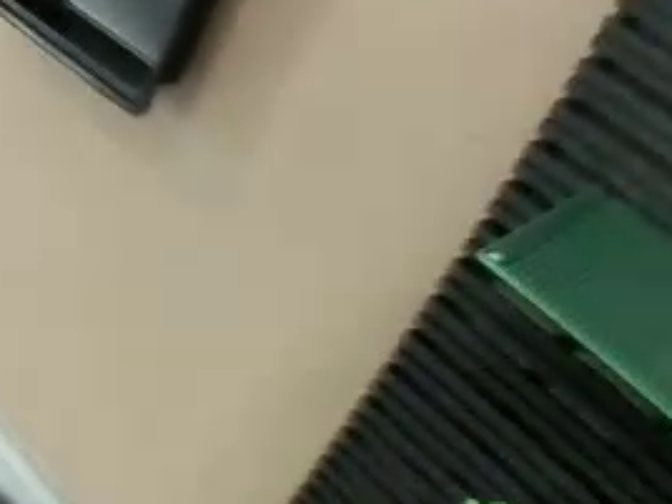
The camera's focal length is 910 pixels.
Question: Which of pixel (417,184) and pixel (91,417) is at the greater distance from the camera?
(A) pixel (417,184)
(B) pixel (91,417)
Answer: B

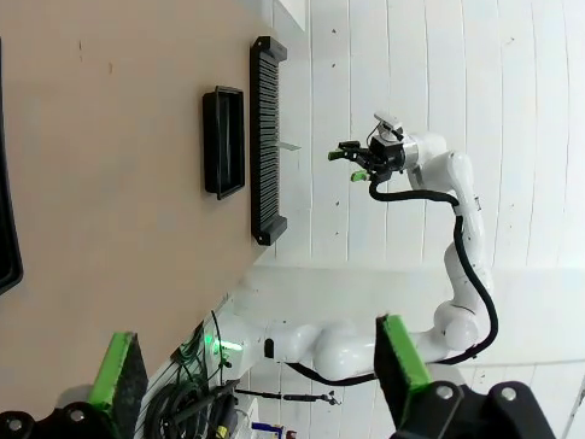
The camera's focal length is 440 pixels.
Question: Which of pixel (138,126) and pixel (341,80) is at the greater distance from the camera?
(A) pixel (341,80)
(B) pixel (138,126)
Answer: A

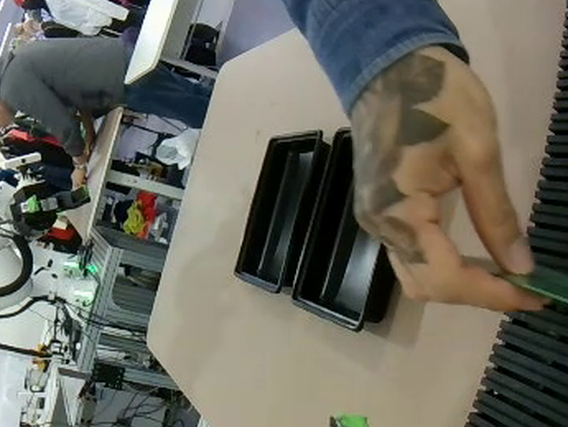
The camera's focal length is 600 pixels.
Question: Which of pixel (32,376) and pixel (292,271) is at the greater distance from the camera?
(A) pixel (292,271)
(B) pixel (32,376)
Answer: B

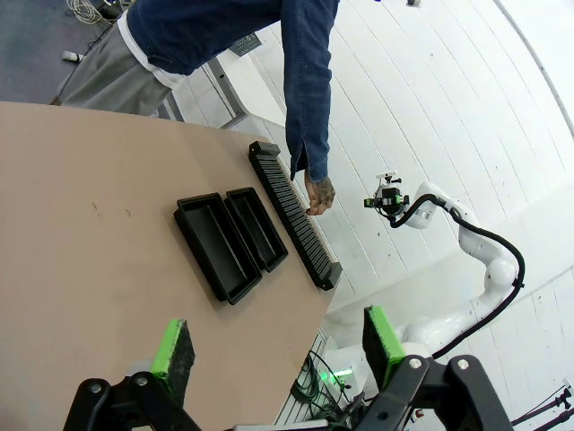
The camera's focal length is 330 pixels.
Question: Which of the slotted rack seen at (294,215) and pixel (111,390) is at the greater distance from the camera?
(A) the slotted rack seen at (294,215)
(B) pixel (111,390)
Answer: A

